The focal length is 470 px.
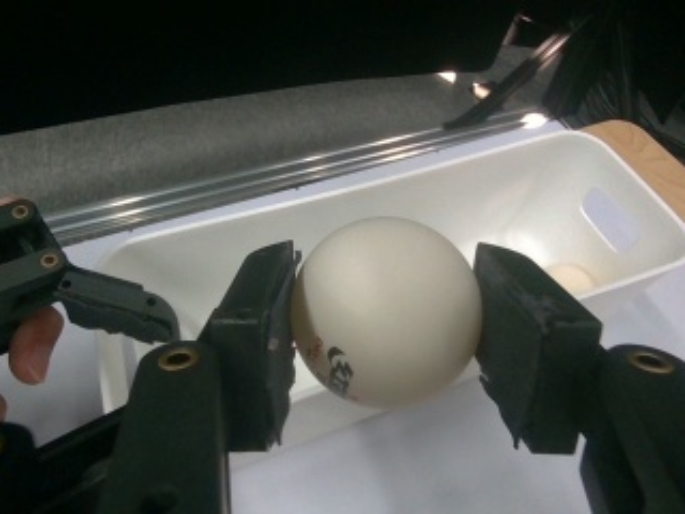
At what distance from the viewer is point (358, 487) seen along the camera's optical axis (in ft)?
0.81

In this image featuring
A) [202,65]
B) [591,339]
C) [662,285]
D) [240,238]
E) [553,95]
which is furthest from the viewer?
[553,95]

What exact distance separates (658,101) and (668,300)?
117.4 cm

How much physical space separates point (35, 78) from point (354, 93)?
82.9 cm

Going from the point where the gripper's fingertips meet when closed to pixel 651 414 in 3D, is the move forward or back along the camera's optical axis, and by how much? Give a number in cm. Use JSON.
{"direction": "back", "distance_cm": 5.5}

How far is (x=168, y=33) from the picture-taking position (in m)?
0.99

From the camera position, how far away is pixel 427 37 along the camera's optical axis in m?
1.17

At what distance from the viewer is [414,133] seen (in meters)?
1.33

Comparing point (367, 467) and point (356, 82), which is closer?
point (367, 467)

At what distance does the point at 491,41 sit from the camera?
1.22m

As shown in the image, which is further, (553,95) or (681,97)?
(553,95)

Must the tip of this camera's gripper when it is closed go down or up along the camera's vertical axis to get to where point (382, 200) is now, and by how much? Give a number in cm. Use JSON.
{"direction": "up", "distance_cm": 3.7}

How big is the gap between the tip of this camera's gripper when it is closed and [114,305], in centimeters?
8.9

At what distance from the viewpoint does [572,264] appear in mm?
291

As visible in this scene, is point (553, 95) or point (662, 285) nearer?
point (662, 285)

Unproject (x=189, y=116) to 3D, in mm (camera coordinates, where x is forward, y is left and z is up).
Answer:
(1332, 441, 404)

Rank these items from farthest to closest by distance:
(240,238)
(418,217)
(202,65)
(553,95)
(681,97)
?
(553,95), (681,97), (202,65), (418,217), (240,238)

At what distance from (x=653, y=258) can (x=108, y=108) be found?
1164 mm

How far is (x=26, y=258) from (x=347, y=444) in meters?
0.18

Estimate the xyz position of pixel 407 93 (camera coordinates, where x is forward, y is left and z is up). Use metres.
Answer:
(1.430, -0.200, 0.504)

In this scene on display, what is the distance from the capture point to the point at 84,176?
47.40 inches

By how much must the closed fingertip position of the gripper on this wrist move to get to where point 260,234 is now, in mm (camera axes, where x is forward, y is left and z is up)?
(127, 50, 18)

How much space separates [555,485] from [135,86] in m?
1.13

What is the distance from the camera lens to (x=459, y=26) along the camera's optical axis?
1.16 meters

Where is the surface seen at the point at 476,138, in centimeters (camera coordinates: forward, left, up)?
(130.9, -37.5, 33.4)

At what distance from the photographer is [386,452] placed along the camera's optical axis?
0.26m

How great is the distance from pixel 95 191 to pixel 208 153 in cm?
30.4
